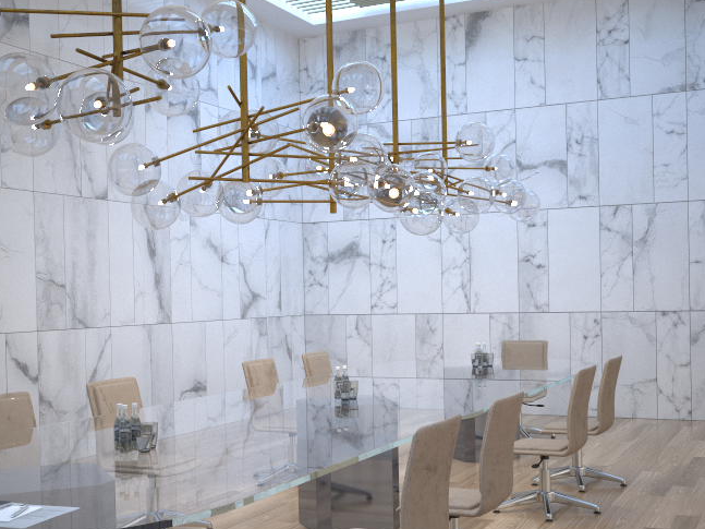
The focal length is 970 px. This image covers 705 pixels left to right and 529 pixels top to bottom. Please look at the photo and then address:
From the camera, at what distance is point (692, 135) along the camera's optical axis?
1103 cm

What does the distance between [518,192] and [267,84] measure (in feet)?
18.5

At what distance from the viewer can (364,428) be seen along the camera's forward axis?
492 centimetres

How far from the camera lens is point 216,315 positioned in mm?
11232

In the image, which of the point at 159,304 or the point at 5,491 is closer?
the point at 5,491

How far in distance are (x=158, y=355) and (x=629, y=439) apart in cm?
495

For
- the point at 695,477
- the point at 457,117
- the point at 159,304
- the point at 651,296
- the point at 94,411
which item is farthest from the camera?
the point at 457,117

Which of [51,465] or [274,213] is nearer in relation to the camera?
[51,465]

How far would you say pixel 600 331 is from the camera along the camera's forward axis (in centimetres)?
1142

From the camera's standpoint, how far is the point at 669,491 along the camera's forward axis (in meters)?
7.14

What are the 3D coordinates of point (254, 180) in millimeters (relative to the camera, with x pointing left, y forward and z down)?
(540, 5355, -461)

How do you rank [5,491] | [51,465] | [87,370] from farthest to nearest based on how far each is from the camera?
[87,370]
[51,465]
[5,491]

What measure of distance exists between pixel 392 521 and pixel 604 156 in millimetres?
6659

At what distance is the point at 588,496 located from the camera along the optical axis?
7.01 m

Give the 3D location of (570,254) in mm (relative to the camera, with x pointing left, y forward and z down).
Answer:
(-2616, 11599, -115)

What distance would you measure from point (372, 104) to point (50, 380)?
4960mm

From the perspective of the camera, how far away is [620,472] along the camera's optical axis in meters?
7.91

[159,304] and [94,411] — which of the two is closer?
[94,411]

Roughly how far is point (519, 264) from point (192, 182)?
22.6 feet

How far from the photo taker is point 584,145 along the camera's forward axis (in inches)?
455

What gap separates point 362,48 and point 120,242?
4.75 metres

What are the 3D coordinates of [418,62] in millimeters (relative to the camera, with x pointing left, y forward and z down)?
(-852, 12498, -2575)

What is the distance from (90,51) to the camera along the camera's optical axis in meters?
9.46
